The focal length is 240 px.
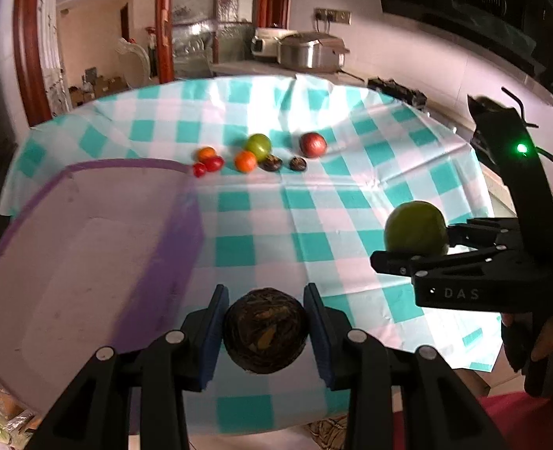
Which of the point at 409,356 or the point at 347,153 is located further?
the point at 347,153

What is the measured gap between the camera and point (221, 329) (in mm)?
94

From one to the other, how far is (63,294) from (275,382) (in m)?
0.313

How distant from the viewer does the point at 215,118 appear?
51.4 centimetres

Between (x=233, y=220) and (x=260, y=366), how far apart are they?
30.3 cm

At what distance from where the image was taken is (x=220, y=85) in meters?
0.489

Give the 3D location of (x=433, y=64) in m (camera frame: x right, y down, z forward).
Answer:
(0.756, -0.769, 0.774)

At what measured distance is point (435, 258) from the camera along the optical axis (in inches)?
4.99

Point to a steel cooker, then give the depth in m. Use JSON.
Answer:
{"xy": [314, 54], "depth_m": 0.873}

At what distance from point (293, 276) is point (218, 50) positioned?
149.5 centimetres

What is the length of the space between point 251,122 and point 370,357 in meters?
0.566

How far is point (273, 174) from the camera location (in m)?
0.479

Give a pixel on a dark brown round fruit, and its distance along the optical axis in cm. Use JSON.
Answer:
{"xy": [265, 330], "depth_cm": 8.5}

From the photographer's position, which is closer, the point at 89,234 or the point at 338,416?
the point at 338,416

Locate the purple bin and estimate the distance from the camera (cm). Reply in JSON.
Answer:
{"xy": [84, 256], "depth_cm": 28.7}

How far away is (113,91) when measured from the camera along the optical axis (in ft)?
11.402

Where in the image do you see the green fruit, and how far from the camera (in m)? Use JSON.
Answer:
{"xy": [415, 229], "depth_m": 0.158}

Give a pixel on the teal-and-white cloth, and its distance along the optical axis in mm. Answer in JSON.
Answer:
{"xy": [308, 217], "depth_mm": 393}

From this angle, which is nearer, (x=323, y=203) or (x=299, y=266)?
(x=299, y=266)

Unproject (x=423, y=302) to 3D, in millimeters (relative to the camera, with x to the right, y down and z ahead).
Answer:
(83, 42, 112)

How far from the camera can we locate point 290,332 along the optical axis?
88mm

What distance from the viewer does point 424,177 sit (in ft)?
1.384
